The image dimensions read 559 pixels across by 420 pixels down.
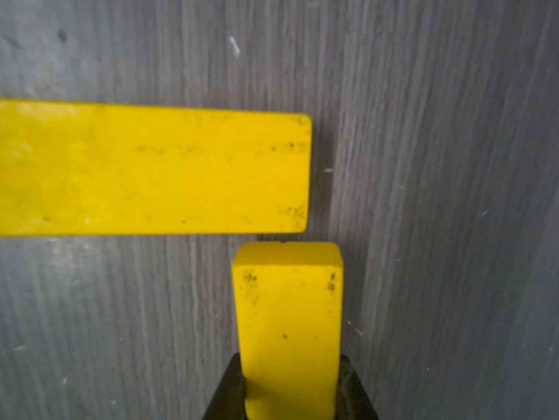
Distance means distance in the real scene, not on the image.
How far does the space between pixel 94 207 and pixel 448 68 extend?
0.10m

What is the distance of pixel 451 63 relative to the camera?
7.8cm

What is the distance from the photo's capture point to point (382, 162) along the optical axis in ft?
0.28

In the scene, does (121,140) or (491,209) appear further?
(491,209)

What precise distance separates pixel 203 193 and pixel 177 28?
0.138 feet

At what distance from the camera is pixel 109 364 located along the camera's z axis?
94 millimetres

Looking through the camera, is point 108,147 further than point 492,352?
No

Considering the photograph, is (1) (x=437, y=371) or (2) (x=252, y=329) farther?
(1) (x=437, y=371)

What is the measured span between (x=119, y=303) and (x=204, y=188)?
0.167 feet

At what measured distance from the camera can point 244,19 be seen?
74 millimetres

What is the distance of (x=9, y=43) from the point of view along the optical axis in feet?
0.24

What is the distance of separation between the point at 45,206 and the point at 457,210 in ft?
0.40

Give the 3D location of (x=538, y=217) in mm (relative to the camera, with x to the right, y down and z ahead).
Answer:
(99, 3, 92)

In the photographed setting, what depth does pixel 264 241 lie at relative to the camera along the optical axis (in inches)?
3.43

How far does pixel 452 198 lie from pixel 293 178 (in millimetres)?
61

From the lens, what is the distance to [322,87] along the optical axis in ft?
0.26

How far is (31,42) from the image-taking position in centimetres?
7.3

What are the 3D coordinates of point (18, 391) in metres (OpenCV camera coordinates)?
(-0.085, 0.056, 0.094)

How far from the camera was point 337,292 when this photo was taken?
0.227 feet

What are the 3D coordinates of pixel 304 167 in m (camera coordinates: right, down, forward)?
(0.007, -0.010, 0.068)
